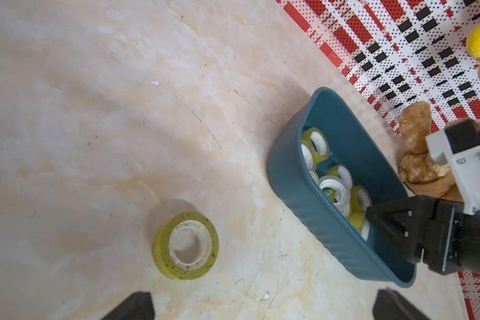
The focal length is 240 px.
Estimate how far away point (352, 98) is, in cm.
54.3
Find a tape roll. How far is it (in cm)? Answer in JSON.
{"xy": [186, 240], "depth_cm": 20.3}
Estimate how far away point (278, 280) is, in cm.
25.2
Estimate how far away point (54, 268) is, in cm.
14.6
